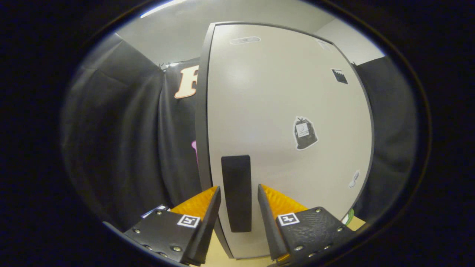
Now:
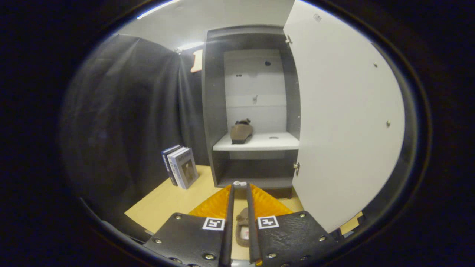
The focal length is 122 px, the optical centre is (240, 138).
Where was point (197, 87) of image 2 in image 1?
[182, 121]
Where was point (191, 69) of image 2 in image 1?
[176, 95]
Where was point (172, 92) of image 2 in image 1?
[149, 125]
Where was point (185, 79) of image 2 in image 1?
[167, 108]
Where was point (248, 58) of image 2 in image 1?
hidden
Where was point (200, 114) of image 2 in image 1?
[185, 159]
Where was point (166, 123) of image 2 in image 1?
[142, 168]
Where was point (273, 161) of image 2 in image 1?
hidden
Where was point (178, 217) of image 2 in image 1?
on the gripper
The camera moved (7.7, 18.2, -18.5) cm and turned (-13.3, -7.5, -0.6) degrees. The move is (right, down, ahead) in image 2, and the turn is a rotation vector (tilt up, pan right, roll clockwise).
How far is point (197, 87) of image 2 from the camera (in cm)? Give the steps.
Match in image 1: (182, 121)
Lens distortion: too large to triangulate
Depth by eye ≈ 81.5 cm
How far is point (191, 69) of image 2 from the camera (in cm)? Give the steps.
Match in image 1: (176, 95)
Lens distortion: too large to triangulate
Depth by eye ≈ 80.0 cm
